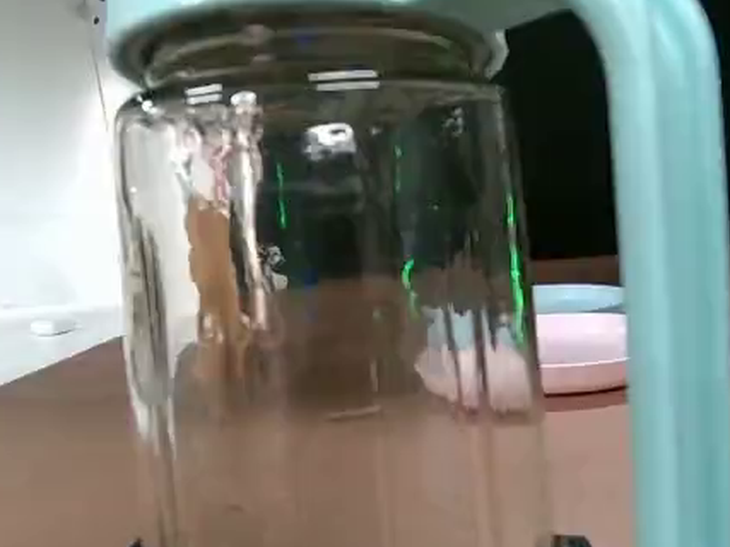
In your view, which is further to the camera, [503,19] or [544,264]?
[544,264]

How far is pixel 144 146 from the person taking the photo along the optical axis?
11.3cm

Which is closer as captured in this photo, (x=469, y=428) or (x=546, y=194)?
(x=469, y=428)

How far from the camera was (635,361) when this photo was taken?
8.1cm

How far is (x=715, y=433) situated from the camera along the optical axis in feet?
0.26

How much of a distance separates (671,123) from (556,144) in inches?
45.93

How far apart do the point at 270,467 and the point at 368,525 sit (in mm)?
19

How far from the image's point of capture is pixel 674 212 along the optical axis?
0.258 ft

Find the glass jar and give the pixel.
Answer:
(341, 428)

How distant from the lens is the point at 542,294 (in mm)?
702

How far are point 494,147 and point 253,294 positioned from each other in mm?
48

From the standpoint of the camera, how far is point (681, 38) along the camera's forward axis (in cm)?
8.2

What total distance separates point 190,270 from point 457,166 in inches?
1.86

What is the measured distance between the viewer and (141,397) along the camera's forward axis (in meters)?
0.12

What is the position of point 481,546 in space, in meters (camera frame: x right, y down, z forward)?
(0.021, 0.049, 0.115)

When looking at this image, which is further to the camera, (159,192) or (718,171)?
(159,192)

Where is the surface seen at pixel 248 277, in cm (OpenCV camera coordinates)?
(-1.9, 0.1, 10.8)

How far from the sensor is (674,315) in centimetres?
7.8
